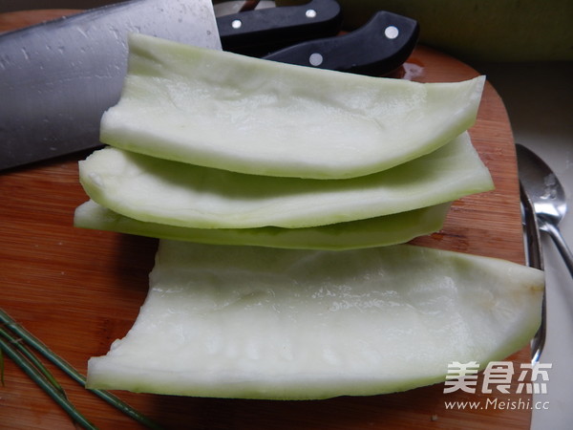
**Estimate how far from the lens the surface at [440, 89] is. No need to be exact. Tell me briefly.**
Roughly 38 cm from the viewpoint.

**Find the real distance, not the image one, between the curved melon rind slice seen at [316, 321] and the knife with black handle seen at [359, 47]. No need to be exact. Tell me briefly.**
About 19 cm, straight-line.

**Tell me by how much the surface at [87, 64] is farther from the camera than the curved melon rind slice seen at [316, 321]. No need to be exact. Tell me briefly.**
Close to 9 cm.

**Looking at this photo, what's the depth of the knife with black handle seen at [359, 47]? No need to be exact. Tell me briefly.**
It's roughly 47 cm from the lens.

